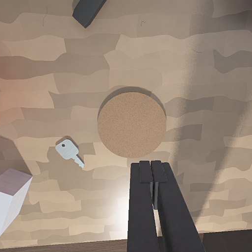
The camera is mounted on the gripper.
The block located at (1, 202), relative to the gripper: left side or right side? Left
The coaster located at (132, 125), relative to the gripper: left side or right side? Left
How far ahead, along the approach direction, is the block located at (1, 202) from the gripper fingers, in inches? About 2.0 inches
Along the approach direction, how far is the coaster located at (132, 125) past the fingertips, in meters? About 0.090 meters
